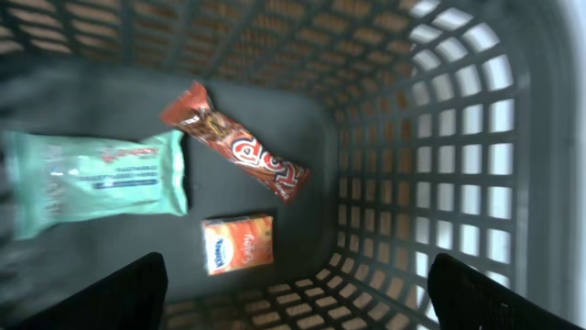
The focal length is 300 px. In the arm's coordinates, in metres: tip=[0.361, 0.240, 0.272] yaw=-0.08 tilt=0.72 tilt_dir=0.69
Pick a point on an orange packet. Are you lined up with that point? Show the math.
Orange packet: pixel (239, 239)
Going straight down, the gripper lands at: (170, 203)
Error right in the picture ≈ 0.067 m
Error up in the picture ≈ -0.040 m
Picture right, in the arm's axes = (cos(yaw), sin(yaw)) = (cos(-0.08), sin(-0.08)) = (0.997, -0.080)
Picture up, in the arm's axes = (-sin(yaw), cos(yaw)) = (0.080, 0.997)
Move = error right × picture right + error up × picture up = 0.067 × (0.997, -0.080) + (-0.040) × (0.080, 0.997) = (0.064, -0.045) m
Target = tip + move = (0.361, 0.240) + (0.064, -0.045) = (0.425, 0.195) m
Length of the move = √(0.064² + (-0.045)²) = 0.078 m
Lined up (within 0.02 m)? 0.078 ≥ 0.02, so no
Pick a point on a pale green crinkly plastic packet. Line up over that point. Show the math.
Pale green crinkly plastic packet: pixel (84, 179)
Going straight down, the gripper lands at: (170, 203)
Error right in the picture ≈ -0.068 m
Error up in the picture ≈ 0.024 m
Picture right, in the arm's axes = (cos(yaw), sin(yaw)) = (cos(-0.08), sin(-0.08)) = (0.997, -0.080)
Picture up, in the arm's axes = (-sin(yaw), cos(yaw)) = (0.080, 0.997)
Move = error right × picture right + error up × picture up = -0.068 × (0.997, -0.080) + 0.024 × (0.080, 0.997) = (-0.066, 0.029) m
Target = tip + move = (0.361, 0.240) + (-0.066, 0.029) = (0.295, 0.269) m
Length of the move = √((-0.066)² + 0.029²) = 0.072 m
Already lined up (within 0.02 m)? 0.072 ≥ 0.02, so no
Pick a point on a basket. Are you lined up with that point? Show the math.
Basket: pixel (406, 93)
Going straight down, the gripper lands at: (170, 203)
Error right in the picture ≈ 0.193 m
Error up in the picture ≈ 0.109 m
Picture right, in the arm's axes = (cos(yaw), sin(yaw)) = (cos(-0.08), sin(-0.08)) = (0.997, -0.080)
Picture up, in the arm's axes = (-sin(yaw), cos(yaw)) = (0.080, 0.997)
Move = error right × picture right + error up × picture up = 0.193 × (0.997, -0.080) + 0.109 × (0.080, 0.997) = (0.201, 0.093) m
Target = tip + move = (0.361, 0.240) + (0.201, 0.093) = (0.562, 0.333) m
Length of the move = √(0.201² + 0.093²) = 0.221 m
Lined up (within 0.02 m)? 0.221 ≥ 0.02, so no
